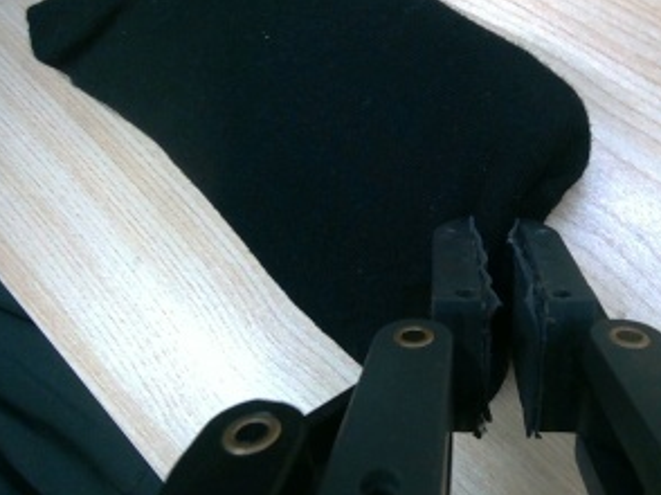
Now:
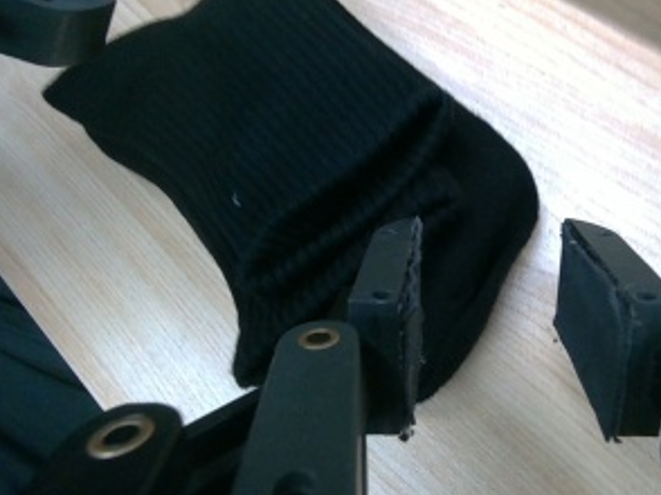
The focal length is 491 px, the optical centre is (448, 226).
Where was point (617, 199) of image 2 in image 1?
[640, 95]
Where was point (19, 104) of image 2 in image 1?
out of view
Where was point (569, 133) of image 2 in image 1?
[586, 19]
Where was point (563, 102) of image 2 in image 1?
out of view
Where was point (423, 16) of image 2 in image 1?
out of view
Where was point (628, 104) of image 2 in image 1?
out of view
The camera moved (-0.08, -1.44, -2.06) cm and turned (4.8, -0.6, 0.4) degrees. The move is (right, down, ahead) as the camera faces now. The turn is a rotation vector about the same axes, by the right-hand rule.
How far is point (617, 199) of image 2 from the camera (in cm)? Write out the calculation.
Same point in image 1: (640, 95)
Lens distortion: small
Corrected for the turn = (640, 95) rotated by (-4.8, 0.6, -0.4) degrees = (642, 136)
Parallax in y = 136 - 199 = -63 px
Pixels from centre = 136 - 226 = -90 px
Depth = (focal length * move down - pixels from centre * move ahead) / parallax = (491 * (-1.44) - (-90) * (-2.06)) / (-63) = (-707.04 - 185.4) / (-63) = -892.44 / (-63) = 14.2 cm
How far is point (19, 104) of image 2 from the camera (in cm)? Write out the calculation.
Same point in image 1: out of view, so can't triangulate
Estimated depth: about 20.7 cm
